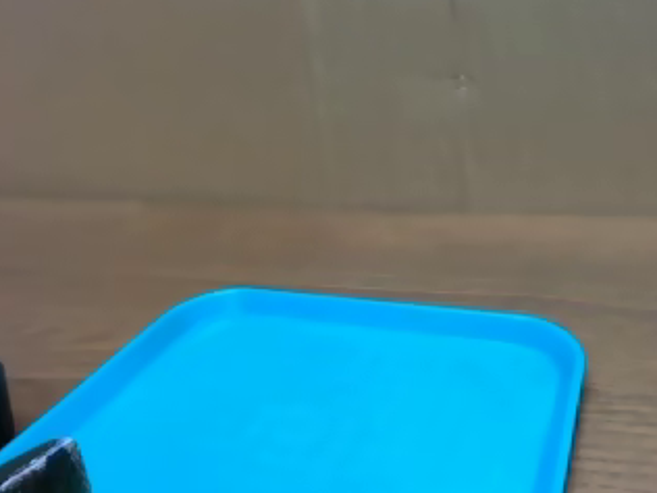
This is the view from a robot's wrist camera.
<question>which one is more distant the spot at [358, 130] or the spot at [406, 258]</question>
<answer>spot at [358, 130]</answer>
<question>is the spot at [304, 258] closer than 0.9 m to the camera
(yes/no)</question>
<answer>Yes</answer>
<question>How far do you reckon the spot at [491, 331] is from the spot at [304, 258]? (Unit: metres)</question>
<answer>0.215</answer>
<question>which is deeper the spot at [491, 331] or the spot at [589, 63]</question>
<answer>spot at [589, 63]</answer>
